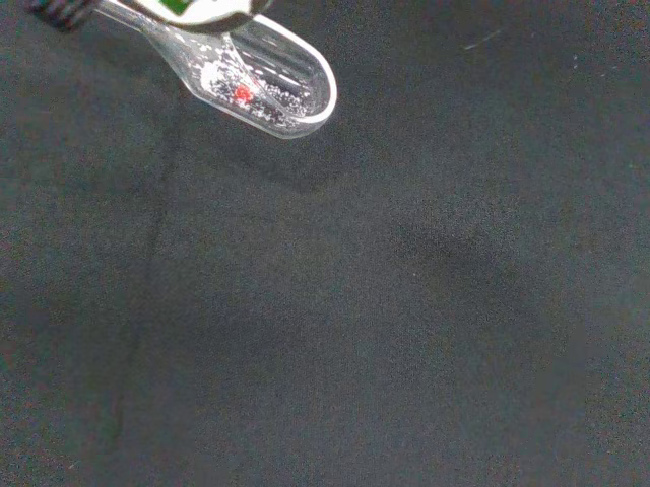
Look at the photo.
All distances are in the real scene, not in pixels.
distance between the spot at x=258, y=101 and the spot at x=439, y=410 ... 13.0 centimeters
depth at the spot at x=176, y=131 ... 22.6 centimeters
the spot at x=225, y=147 z-depth ... 22.9 centimeters
the spot at x=439, y=410 depth (from camera) ... 21.3 centimeters
estimated 3D distance, the spot at x=307, y=234 to the spot at x=18, y=89 ... 11.0 centimeters
the spot at x=483, y=312 z distance from camera ... 23.3 centimeters
direct distance the spot at x=176, y=131–the spot at x=483, y=312 ... 13.2 centimeters
the spot at x=258, y=101 depth estimate ... 23.6 centimeters
